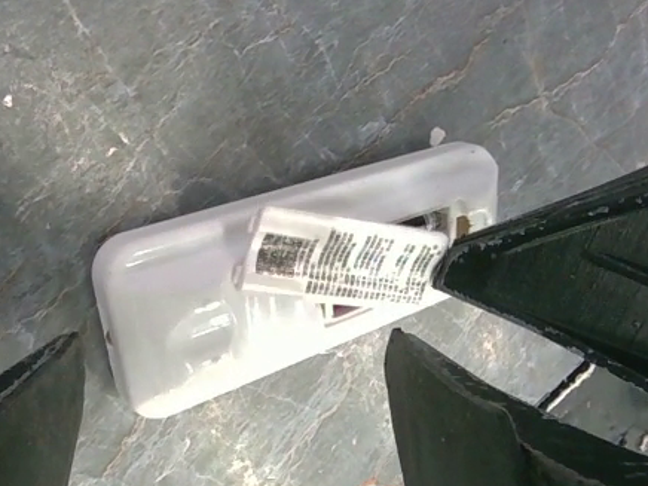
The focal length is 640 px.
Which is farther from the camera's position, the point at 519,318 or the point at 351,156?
the point at 351,156

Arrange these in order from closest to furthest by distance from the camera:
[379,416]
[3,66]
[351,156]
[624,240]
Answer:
1. [3,66]
2. [624,240]
3. [351,156]
4. [379,416]

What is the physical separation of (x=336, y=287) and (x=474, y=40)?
0.339 feet

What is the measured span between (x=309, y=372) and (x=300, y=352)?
0.036m

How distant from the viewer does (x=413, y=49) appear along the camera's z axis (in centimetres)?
20.4

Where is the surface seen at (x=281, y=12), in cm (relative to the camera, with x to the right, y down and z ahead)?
(-1.2, -6.1, 17.1)

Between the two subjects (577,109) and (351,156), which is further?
(577,109)

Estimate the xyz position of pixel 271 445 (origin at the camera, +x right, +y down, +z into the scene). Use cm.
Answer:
(-1.8, 6.6, 20.6)

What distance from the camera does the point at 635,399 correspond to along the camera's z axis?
14.13 inches

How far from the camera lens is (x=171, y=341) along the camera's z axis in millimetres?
150

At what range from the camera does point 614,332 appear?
0.164 meters

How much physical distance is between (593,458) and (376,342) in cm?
14.5

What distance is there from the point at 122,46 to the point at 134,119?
0.055ft

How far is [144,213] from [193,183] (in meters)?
0.016

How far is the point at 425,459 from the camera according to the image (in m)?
0.120

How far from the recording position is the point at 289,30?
0.173 m

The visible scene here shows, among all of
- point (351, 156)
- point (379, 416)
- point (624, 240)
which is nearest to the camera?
point (624, 240)

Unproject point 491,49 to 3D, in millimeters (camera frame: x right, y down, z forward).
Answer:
(55, -65, 226)

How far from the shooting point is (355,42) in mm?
189

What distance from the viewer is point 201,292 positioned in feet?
0.499

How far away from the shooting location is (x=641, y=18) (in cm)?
27.8

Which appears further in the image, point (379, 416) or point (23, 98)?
point (379, 416)

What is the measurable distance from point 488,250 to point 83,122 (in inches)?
4.11
